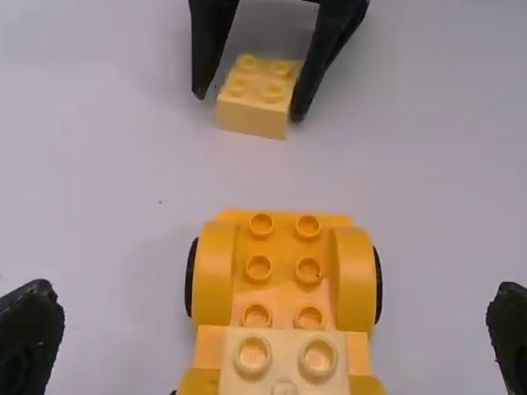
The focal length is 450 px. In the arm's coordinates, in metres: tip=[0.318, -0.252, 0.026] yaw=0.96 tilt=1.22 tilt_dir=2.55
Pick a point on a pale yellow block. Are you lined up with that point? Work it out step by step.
Pale yellow block: at (286, 375)
Spot straight below the gripper: (276, 349)
Error right in the image ≈ 0.002 m
Error up in the image ≈ -0.006 m
Image right, in the arm's axes = (cos(yaw), sin(yaw)) = (cos(0.96), sin(0.96)) = (0.574, 0.819)
Image up, in the arm's axes = (-sin(yaw), cos(yaw)) = (-0.819, 0.574)
Move = error right × image right + error up × image up = 0.002 × (0.574, 0.819) + (-0.006) × (-0.819, 0.574) = (0.006, -0.002) m
New position = tip + move = (0.318, -0.252) + (0.006, -0.002) = (0.324, -0.254) m
Length of the move = √(0.006² + (-0.002)²) = 0.006 m
Lined up (within 0.02 m)? 0.006 < 0.02, so yes
